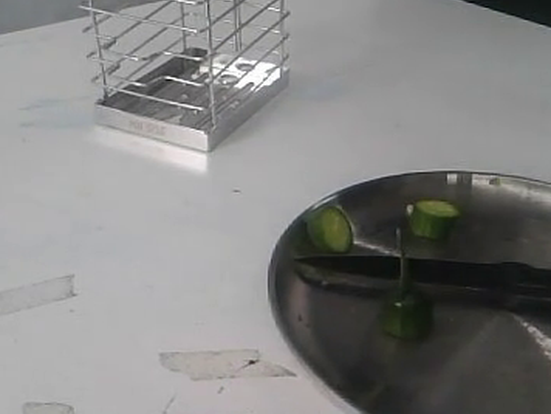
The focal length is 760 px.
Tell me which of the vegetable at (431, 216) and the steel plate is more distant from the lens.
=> The vegetable
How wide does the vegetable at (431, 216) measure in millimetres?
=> 28 millimetres
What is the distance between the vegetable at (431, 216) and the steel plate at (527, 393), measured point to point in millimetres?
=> 143 millimetres
